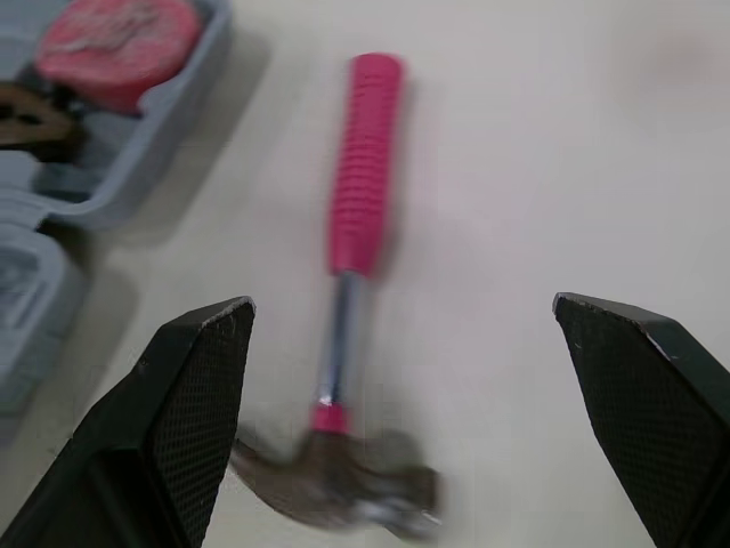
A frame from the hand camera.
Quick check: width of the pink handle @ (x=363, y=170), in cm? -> 2.0cm.
